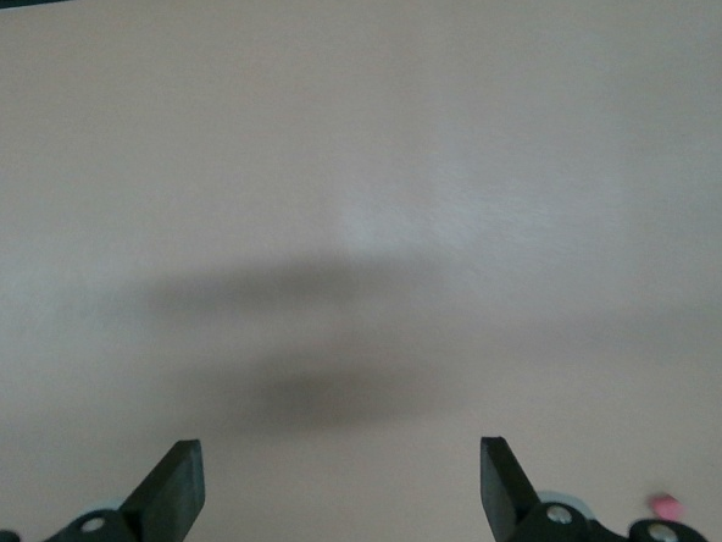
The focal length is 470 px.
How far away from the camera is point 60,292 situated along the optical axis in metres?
0.32

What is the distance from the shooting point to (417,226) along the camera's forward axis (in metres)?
0.31

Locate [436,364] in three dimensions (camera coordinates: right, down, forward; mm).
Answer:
(50, 62, 314)

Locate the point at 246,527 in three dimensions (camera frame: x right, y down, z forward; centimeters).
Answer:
(-7.8, 17.5, 32.1)

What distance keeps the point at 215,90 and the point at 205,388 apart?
200mm

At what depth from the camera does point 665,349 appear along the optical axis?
30.7 centimetres

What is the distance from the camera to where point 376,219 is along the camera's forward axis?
31.3cm

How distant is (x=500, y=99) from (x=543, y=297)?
13.4cm

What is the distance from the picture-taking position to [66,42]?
31.9 cm

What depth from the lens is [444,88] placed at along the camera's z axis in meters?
0.31

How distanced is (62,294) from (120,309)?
4.1 centimetres

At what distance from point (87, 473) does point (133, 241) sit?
16.2 cm

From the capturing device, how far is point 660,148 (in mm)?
305

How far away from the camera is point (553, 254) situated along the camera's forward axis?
0.31m

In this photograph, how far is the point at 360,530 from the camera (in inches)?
12.51

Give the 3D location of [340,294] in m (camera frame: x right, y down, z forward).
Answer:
(-0.013, 0.016, 0.315)

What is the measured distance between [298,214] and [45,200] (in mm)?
172

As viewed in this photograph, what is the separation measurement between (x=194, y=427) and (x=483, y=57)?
0.31m
